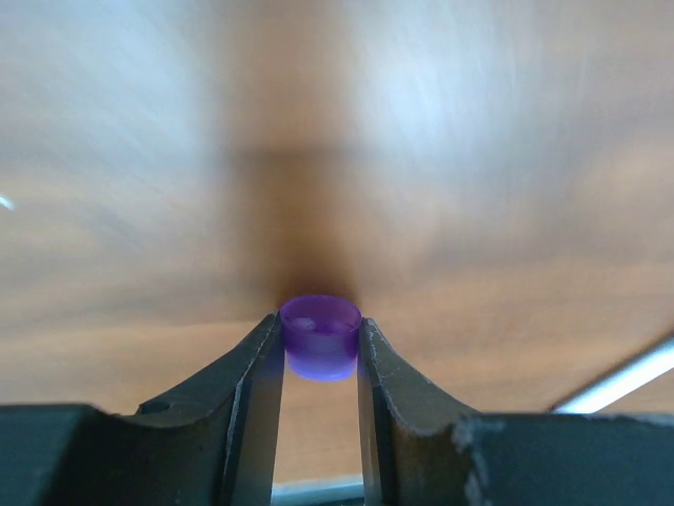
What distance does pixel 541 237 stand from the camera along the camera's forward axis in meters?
0.150

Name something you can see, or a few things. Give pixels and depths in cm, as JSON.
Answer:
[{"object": "small purple pen cap", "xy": [320, 335], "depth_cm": 13.5}]

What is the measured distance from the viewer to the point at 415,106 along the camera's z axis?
0.381 feet

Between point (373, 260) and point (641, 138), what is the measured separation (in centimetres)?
9.6

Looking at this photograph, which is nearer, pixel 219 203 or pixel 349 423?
pixel 219 203

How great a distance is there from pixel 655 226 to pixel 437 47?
0.370ft

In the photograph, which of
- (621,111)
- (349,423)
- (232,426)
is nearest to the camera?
(232,426)

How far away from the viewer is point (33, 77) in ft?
0.328

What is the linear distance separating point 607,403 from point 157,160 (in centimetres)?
23.4

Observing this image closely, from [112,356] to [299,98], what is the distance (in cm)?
12.2

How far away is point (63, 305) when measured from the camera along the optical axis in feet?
0.462

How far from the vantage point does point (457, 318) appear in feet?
0.557

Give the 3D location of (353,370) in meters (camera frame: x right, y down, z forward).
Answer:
(0.003, 0.041, 0.147)

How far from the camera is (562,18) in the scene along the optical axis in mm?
107

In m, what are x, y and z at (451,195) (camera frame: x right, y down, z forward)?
(0.035, -0.020, 0.135)

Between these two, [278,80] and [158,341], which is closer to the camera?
[278,80]

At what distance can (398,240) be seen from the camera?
0.143 meters

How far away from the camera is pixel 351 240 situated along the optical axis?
5.52 inches
